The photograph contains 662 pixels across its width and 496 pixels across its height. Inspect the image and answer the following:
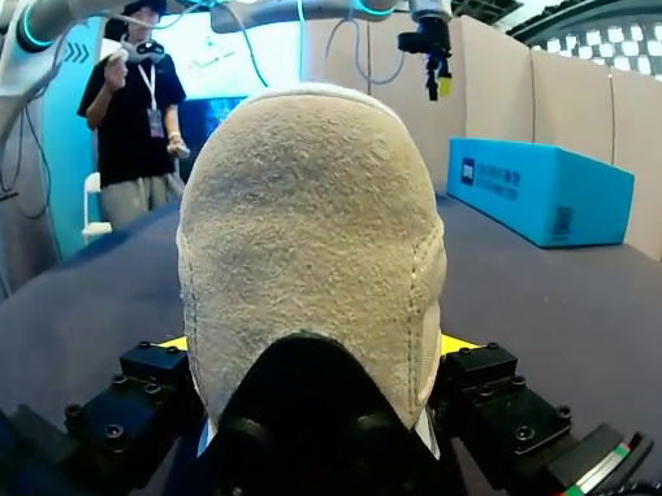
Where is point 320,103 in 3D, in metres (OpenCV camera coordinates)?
(-0.002, -0.036, 0.061)

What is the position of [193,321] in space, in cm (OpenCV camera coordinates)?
(-3.7, 2.1, 6.6)

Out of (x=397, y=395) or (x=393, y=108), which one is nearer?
(x=397, y=395)

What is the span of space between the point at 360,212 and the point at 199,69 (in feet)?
6.207

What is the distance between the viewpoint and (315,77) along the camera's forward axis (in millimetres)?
1618

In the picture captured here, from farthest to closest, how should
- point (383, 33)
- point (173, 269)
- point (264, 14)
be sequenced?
point (383, 33), point (264, 14), point (173, 269)

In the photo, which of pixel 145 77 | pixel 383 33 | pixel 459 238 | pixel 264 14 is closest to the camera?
pixel 459 238

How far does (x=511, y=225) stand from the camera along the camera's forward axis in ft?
1.218

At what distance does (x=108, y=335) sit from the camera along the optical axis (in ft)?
0.454

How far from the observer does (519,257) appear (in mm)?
276

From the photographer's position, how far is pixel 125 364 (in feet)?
0.216

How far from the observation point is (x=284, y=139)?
60mm

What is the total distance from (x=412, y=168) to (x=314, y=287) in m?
0.039

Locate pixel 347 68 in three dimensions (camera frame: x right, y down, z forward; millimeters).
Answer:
(129, -1230, 1586)

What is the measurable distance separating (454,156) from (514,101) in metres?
1.675

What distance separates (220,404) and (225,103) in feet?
7.181

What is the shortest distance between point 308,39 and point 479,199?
5.794 ft

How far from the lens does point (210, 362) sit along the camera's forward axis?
0.064 m

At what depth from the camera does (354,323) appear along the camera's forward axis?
6.3cm

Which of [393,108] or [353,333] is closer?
[353,333]

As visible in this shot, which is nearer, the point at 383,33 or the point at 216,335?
the point at 216,335

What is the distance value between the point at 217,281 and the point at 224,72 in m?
1.866

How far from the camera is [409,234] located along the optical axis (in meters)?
0.067
